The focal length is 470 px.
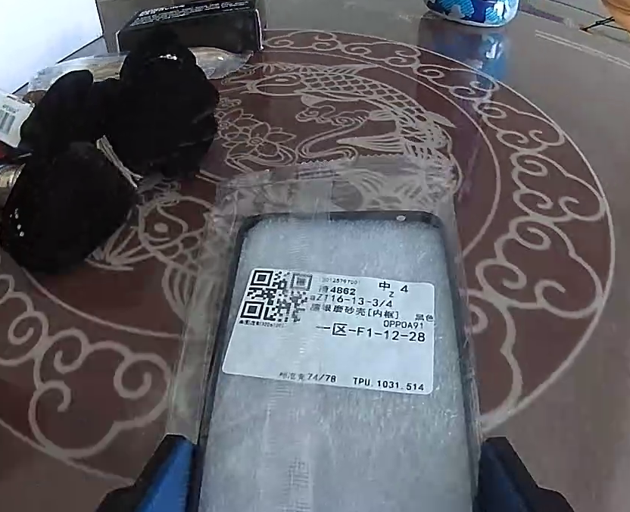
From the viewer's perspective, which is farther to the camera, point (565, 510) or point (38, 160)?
point (38, 160)

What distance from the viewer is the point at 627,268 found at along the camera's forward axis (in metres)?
0.17

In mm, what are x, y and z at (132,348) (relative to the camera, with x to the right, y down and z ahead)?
(-62, 30, 147)

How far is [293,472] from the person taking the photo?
105 millimetres

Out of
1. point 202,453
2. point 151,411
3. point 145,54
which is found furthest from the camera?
point 145,54

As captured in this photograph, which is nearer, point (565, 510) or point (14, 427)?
point (565, 510)

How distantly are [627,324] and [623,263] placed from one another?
1.31 inches

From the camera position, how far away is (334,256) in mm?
150

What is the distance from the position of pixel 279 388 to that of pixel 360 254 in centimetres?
5.2

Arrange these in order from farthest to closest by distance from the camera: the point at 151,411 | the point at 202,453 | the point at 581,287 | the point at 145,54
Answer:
the point at 145,54 → the point at 581,287 → the point at 151,411 → the point at 202,453

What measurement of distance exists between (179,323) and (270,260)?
0.126 feet

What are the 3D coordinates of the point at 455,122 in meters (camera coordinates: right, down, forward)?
(0.075, -0.075, 0.240)

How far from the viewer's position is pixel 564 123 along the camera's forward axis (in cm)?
24.6

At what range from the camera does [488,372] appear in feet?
0.45

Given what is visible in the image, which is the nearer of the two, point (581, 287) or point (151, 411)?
point (151, 411)

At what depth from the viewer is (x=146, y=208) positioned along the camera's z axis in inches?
7.76

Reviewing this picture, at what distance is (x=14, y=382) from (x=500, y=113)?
0.27m

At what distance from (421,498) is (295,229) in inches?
3.74

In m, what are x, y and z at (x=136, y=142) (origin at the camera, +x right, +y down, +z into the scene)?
(-0.073, -0.049, 0.179)

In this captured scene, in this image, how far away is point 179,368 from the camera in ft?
0.46

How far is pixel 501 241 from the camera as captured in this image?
175 millimetres

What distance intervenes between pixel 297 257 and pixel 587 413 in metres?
0.11

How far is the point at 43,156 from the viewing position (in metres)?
0.17
